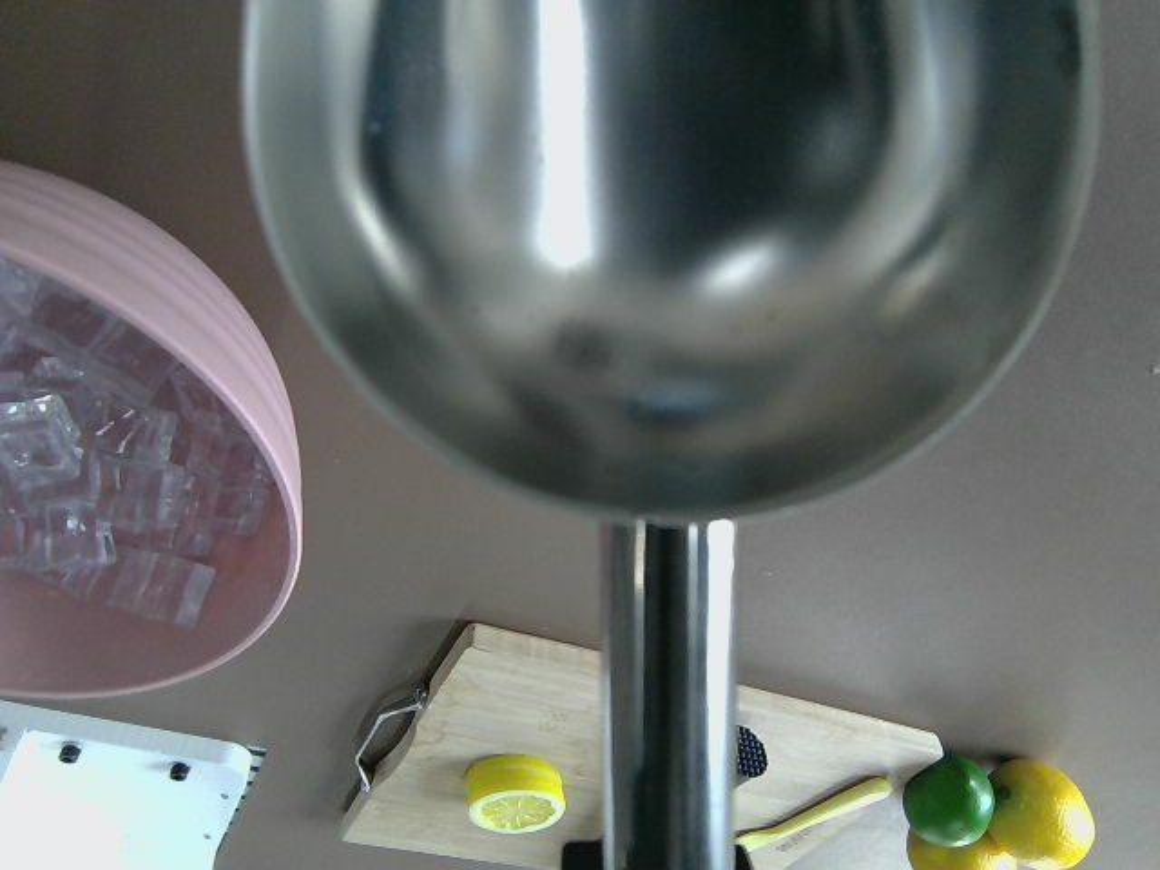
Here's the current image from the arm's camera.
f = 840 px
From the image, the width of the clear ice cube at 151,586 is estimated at 0.034 m.
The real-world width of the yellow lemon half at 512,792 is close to 0.057 m.
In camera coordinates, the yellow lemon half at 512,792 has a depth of 0.492 m.
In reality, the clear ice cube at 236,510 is 0.020 m wide.
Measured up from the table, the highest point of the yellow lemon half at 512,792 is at 0.038 m.
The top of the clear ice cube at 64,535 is 0.064 m above the table.
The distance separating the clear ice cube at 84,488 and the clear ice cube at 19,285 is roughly 0.079 m.
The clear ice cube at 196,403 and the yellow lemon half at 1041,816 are 0.574 m apart.
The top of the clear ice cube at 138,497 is 0.057 m above the table.
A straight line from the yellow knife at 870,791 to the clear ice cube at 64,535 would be 0.491 m long.
